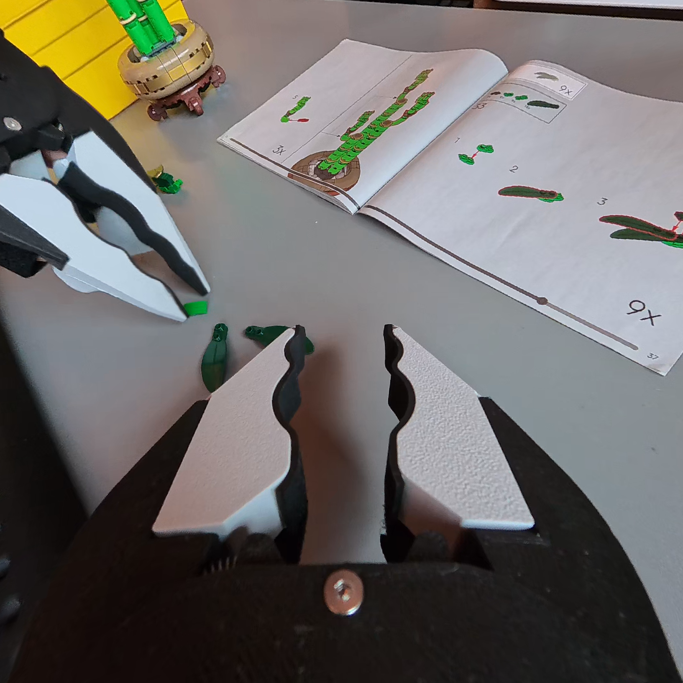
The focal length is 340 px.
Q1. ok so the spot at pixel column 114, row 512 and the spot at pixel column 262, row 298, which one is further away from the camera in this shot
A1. The spot at pixel column 262, row 298

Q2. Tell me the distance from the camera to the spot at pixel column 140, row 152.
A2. Around 37.3 centimetres

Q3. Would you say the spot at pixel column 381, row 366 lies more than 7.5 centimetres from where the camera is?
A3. Yes

